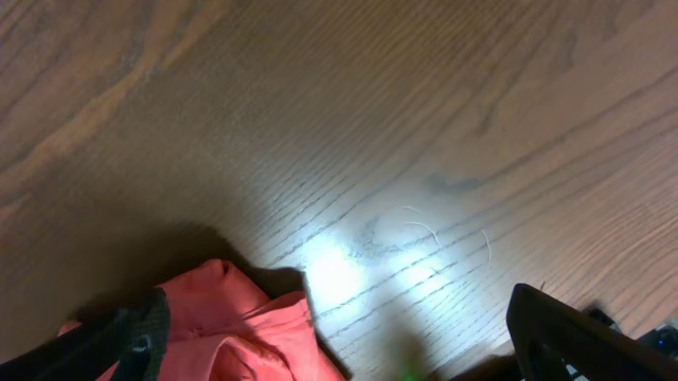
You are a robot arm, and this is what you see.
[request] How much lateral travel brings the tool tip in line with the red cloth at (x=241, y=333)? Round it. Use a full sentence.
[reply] The arm's lateral step to align the jaws with the red cloth at (x=241, y=333) is 7 centimeters to the left.
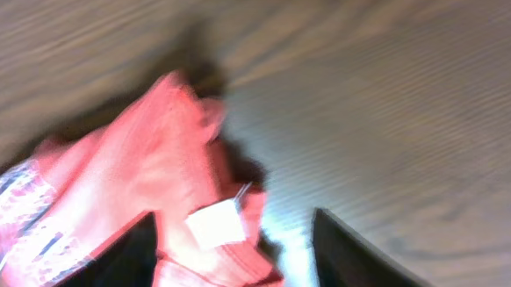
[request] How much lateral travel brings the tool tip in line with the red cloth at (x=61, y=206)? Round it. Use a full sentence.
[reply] The arm's lateral step to align the jaws with the red cloth at (x=61, y=206) is 13 centimeters to the left.
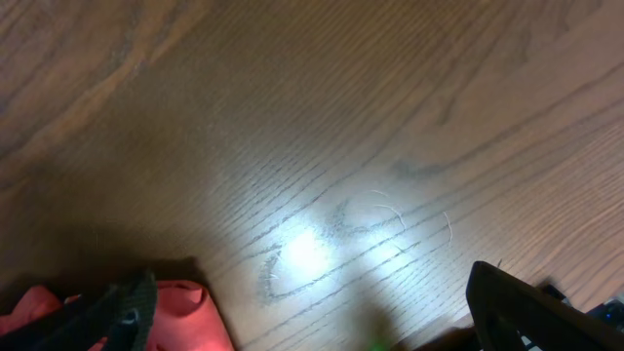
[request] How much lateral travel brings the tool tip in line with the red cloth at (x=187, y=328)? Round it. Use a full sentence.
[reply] The arm's lateral step to align the jaws with the red cloth at (x=187, y=328) is 10 centimeters to the left.
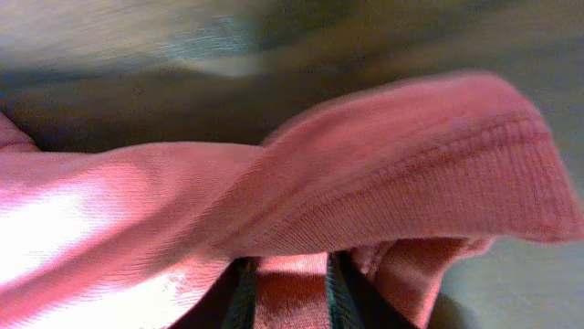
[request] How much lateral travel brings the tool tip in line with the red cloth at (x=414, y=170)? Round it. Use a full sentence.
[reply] The arm's lateral step to align the jaws with the red cloth at (x=414, y=170) is 3 centimeters to the right.
